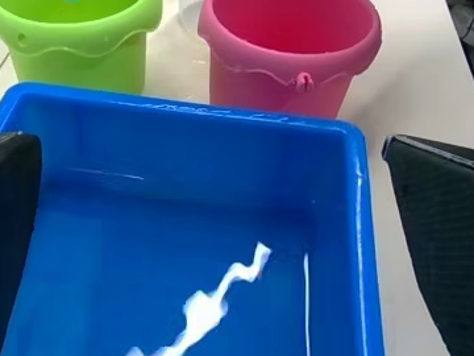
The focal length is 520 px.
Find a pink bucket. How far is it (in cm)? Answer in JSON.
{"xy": [289, 33], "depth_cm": 37.2}
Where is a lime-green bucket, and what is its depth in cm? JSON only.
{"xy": [87, 42], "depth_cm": 30.4}
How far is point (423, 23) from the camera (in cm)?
48.8
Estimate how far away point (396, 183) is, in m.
0.096
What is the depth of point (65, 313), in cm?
26.5
